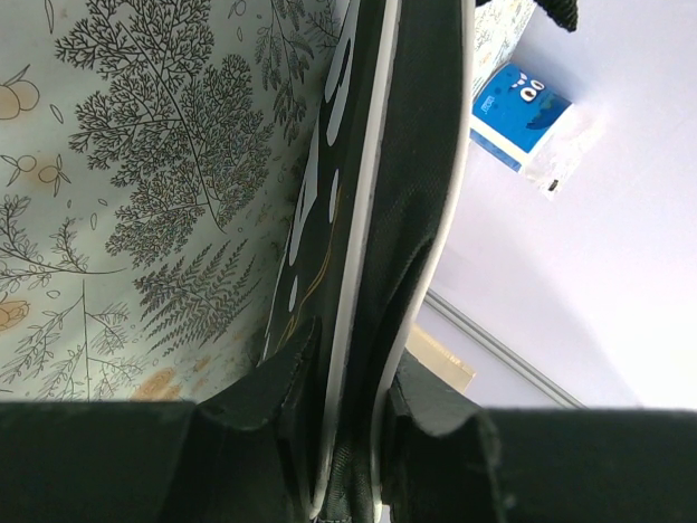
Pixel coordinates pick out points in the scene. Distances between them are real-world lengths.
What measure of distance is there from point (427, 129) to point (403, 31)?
0.076 ft

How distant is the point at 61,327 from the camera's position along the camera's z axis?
0.208 meters

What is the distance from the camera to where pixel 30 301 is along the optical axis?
0.596 feet

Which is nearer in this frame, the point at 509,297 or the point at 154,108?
the point at 154,108

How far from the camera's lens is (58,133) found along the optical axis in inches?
5.75

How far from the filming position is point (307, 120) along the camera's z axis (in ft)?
0.887

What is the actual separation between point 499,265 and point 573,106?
39.0cm

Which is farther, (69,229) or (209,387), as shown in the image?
(209,387)

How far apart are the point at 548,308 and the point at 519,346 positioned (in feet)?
0.652

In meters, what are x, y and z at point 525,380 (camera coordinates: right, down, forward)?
(0.447, 0.301, 1.092)

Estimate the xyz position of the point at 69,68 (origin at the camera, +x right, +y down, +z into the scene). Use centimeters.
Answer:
(-8.8, -6.1, 13.6)

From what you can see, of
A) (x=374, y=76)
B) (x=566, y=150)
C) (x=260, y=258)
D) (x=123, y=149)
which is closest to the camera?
(x=374, y=76)

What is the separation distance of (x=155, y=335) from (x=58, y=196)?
14.6 centimetres

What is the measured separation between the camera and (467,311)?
1.117m

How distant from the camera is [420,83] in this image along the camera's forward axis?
9.2cm

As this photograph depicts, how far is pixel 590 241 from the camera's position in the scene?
2.361 feet

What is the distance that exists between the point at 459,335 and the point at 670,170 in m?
0.668

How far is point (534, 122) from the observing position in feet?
1.790

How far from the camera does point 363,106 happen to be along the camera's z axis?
3.77 inches

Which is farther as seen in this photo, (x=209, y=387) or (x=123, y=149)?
(x=209, y=387)

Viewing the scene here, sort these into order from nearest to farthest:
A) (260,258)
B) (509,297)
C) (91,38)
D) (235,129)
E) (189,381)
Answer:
(91,38) → (235,129) → (260,258) → (189,381) → (509,297)

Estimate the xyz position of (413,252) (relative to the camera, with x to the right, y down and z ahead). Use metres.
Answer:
(0.014, -0.002, 0.090)

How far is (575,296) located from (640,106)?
1.293ft
